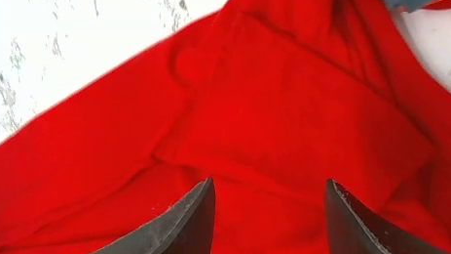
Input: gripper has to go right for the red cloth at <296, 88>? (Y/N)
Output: Y
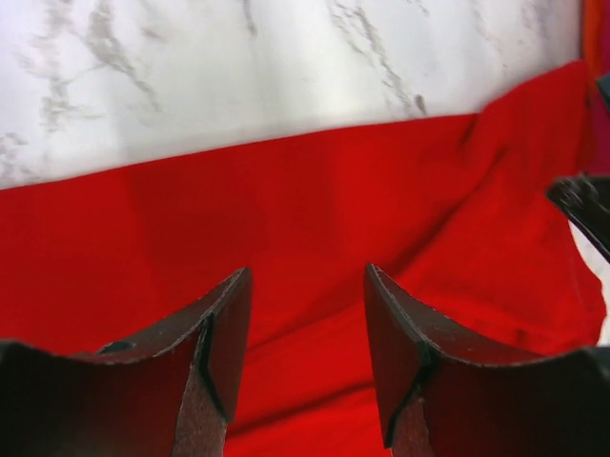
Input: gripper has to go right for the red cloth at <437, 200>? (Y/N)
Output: Y
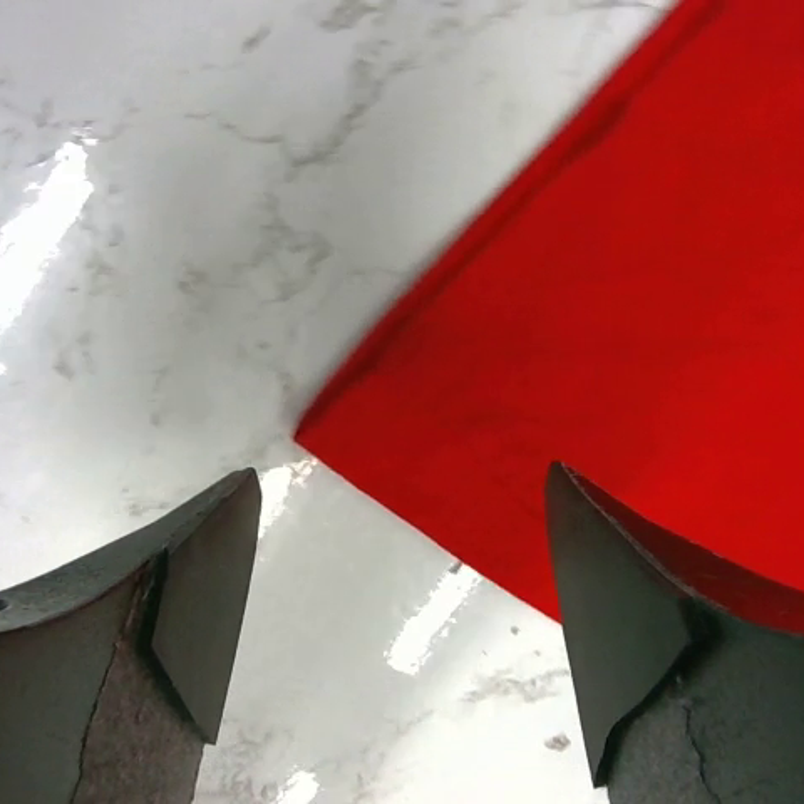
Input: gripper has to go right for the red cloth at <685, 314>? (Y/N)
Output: Y
